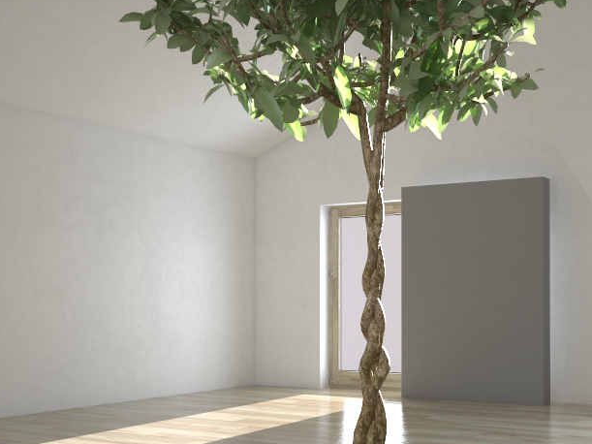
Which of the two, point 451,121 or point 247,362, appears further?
point 247,362

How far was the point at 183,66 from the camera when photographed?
8.37m

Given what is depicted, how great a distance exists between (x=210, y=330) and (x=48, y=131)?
2890 mm

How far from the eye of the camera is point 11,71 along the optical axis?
304 inches

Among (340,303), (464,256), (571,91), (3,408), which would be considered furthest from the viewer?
(340,303)

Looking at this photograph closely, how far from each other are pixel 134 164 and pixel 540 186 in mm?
4175

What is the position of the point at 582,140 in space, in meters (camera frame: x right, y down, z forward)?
(2.08, -0.61, 6.10)

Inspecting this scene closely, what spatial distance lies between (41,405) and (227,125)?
3.53 m

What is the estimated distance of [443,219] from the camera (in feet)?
29.1

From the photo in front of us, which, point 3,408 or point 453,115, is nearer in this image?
point 3,408

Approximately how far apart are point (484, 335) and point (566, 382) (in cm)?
94

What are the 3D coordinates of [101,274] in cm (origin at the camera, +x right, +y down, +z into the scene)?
(-191, 54, 888)

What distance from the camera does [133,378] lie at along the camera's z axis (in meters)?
9.11

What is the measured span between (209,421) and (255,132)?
12.7 feet

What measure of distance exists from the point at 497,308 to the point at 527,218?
950mm

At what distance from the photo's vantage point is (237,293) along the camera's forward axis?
1047 centimetres

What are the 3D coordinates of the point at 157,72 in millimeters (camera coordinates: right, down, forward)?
(-1252, -1368, 8343)

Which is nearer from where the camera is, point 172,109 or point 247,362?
point 172,109

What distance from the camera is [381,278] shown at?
153cm

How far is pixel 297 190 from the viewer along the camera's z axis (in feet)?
34.2

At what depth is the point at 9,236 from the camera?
8.10 m

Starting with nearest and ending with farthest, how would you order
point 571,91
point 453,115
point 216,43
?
1. point 216,43
2. point 571,91
3. point 453,115

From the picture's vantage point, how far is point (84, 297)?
8.70 metres
